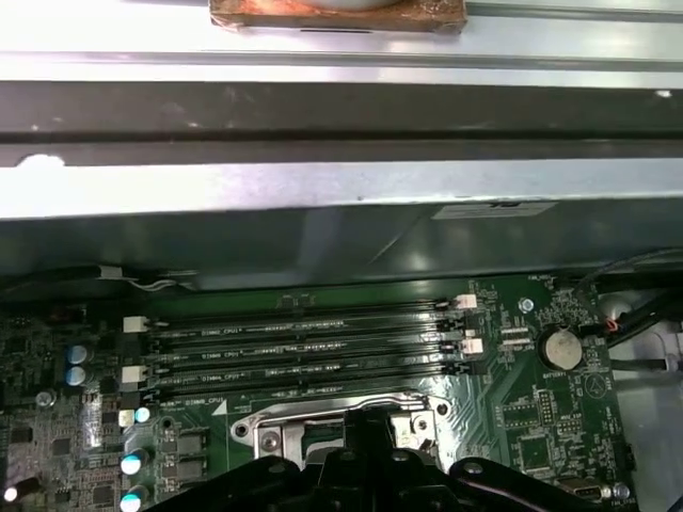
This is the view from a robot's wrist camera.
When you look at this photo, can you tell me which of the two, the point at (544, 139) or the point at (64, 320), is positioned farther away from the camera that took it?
point at (64, 320)

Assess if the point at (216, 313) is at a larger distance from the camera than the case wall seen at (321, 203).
yes

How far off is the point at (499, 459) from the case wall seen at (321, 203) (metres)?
0.196

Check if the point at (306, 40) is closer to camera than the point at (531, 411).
no

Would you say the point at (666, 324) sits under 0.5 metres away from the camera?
yes

